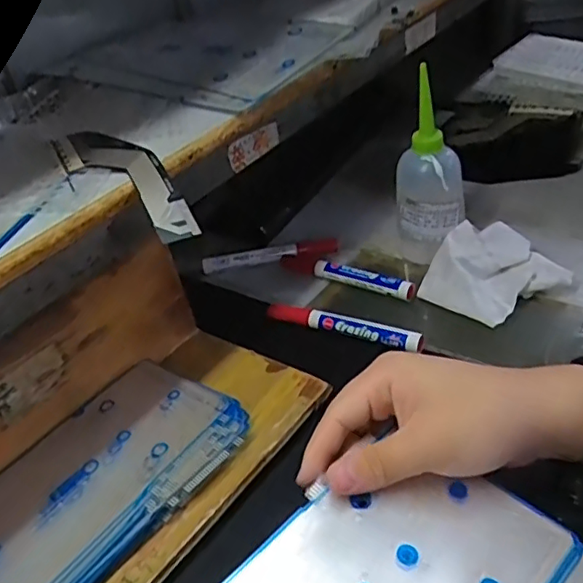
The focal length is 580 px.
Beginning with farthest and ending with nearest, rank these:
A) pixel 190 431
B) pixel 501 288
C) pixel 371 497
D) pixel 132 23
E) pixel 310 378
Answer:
1. pixel 132 23
2. pixel 501 288
3. pixel 310 378
4. pixel 190 431
5. pixel 371 497

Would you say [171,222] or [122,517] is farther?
[122,517]

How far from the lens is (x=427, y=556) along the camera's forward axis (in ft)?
0.945

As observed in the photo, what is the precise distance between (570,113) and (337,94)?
0.945 feet

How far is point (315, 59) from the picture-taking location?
43.1cm

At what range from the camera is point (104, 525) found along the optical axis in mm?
355

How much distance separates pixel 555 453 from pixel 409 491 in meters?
0.083

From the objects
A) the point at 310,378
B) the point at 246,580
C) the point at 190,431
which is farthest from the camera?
the point at 310,378

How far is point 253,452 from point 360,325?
14.7cm

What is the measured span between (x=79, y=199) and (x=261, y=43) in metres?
0.218

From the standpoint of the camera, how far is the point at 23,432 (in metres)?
0.420

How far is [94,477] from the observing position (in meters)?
0.387

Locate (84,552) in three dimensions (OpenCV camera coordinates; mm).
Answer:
(-122, 154, 343)

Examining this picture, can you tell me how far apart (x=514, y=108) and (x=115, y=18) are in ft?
1.424

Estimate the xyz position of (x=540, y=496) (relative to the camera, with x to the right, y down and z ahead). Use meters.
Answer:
(0.141, 0.116, 0.328)

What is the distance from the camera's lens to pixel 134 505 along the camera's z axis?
1.183 feet

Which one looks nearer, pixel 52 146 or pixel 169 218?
pixel 169 218

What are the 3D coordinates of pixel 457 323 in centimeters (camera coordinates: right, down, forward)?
(14.4, 2.7, 50.5)

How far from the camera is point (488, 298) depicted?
0.491 meters

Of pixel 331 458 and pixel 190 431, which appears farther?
pixel 190 431

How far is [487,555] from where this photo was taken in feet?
0.932

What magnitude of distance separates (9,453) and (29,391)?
4.5 cm

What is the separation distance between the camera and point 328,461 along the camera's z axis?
1.058 ft
